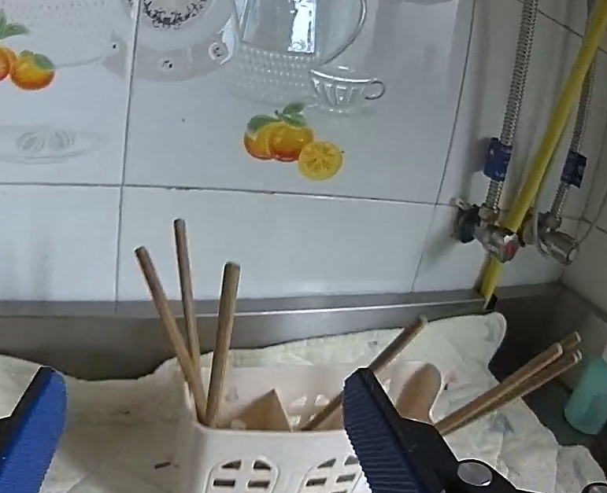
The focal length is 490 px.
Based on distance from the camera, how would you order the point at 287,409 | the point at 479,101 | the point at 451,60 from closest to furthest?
the point at 287,409
the point at 451,60
the point at 479,101

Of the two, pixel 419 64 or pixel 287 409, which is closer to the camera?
pixel 287 409

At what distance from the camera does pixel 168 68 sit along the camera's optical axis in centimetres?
35.3

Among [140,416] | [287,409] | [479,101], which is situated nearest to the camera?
[287,409]

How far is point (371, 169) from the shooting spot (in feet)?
1.546

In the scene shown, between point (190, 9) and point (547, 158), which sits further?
point (547, 158)

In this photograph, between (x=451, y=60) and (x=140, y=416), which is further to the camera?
(x=451, y=60)

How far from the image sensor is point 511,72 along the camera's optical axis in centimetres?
50.2

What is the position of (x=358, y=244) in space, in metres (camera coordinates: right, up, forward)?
(0.058, 0.003, 0.503)

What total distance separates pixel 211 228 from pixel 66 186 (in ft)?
0.435

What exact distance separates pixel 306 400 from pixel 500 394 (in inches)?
5.56

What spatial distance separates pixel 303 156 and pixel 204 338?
191 millimetres

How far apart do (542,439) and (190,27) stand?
0.579 m

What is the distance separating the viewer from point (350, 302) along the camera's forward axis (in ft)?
1.681

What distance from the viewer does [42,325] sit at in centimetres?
36.6

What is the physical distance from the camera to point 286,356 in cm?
47.4

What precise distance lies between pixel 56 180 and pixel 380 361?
0.280 m

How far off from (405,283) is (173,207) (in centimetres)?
28.6

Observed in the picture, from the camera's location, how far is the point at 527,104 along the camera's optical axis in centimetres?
53.0

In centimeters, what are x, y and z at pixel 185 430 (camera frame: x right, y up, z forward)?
(-7.0, -11.5, 27.9)

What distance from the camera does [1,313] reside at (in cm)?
35.0

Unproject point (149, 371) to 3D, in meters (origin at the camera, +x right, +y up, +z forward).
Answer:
(-0.140, -0.117, 0.424)

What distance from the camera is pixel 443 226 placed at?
544 mm
